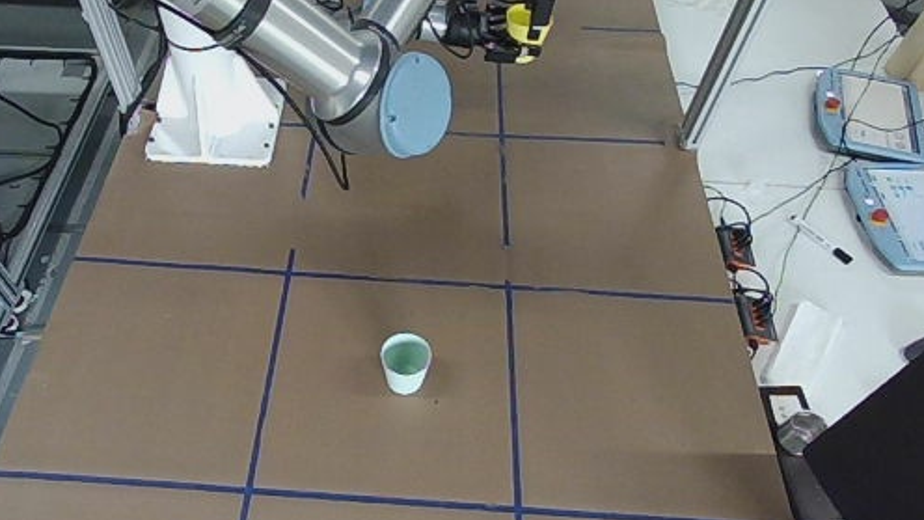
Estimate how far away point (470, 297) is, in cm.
122.7
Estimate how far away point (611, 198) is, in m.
1.362
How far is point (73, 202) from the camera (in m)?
2.470
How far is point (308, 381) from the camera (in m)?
1.126
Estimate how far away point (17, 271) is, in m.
2.150
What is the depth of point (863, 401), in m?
0.858
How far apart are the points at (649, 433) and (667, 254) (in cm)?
37.6
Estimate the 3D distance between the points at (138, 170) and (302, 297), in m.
0.473
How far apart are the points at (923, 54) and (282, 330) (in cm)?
166.8
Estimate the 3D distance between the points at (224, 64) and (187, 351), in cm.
56.5
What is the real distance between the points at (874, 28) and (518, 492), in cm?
171.2
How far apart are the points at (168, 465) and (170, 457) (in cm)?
1.3
